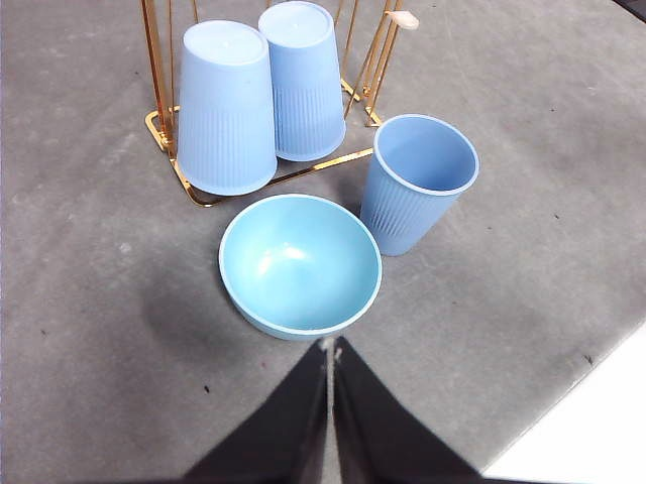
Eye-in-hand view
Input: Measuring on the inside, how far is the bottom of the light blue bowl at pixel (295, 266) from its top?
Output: 5 centimetres
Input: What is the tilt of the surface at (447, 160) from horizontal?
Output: 79°
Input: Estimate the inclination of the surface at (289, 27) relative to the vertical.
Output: 86°
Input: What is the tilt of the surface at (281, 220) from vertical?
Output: 25°
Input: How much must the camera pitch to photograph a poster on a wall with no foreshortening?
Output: 55°
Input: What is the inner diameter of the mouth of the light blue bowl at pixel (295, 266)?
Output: 12 centimetres
